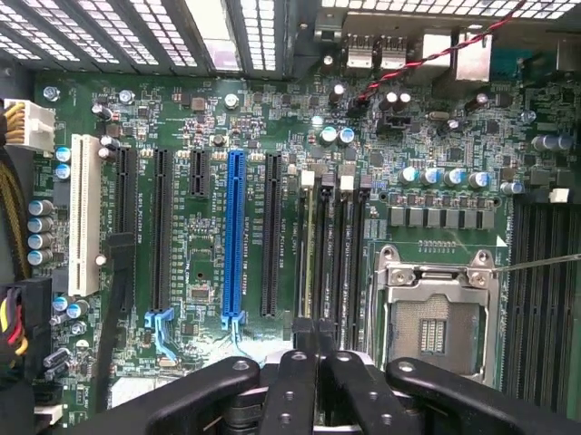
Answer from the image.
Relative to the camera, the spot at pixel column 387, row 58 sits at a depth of 7 in.
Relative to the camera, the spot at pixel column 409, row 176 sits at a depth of 8 in.
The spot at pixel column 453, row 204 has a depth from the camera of 8 in.
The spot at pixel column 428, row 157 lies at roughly 8 in from the camera.
